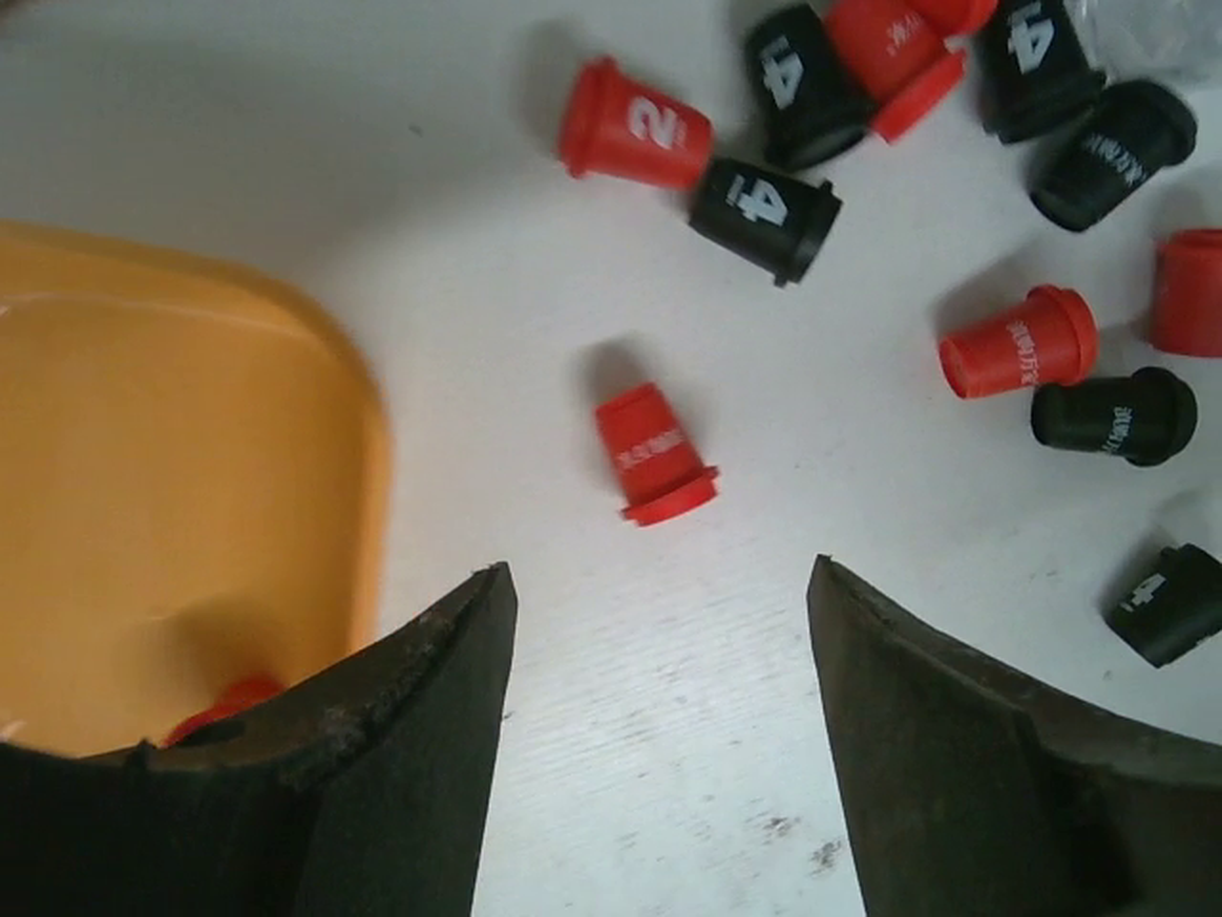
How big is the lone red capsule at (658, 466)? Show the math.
True size: about 4.3 cm
Edges: (629, 391), (678, 515)
Size in pixels = sqrt((678 - 629)^2 + (515 - 391)^2) = 133 px
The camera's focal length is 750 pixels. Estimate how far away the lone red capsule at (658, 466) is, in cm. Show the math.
Distance from the camera = focal length * true size / size in pixels = 750 * 4.3 / 133 = 24.2 cm
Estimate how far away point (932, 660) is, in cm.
8.9
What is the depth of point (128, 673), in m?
0.26
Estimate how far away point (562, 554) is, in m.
0.27
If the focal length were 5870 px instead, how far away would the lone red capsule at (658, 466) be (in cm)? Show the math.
Distance from the camera = focal length * true size / size in pixels = 5870 * 4.3 / 133 = 189.8 cm
